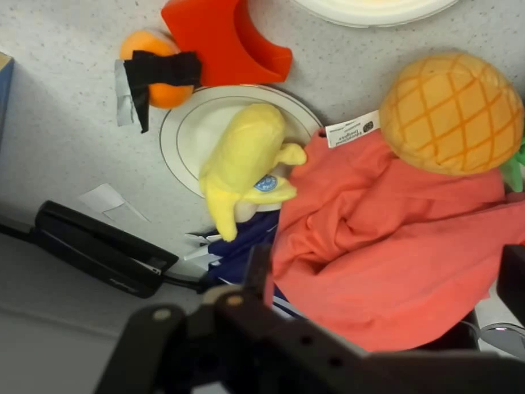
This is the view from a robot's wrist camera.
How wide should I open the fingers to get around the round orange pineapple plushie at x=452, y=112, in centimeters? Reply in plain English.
My estimate is 9.5 centimeters.

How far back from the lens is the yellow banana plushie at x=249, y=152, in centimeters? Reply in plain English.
32.4 centimeters or so.

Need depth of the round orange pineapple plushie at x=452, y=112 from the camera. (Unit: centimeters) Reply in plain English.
The round orange pineapple plushie at x=452, y=112 sits about 27.5 centimeters away.

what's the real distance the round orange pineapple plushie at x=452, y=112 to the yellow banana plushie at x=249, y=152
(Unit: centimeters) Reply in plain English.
It's about 14.9 centimeters.

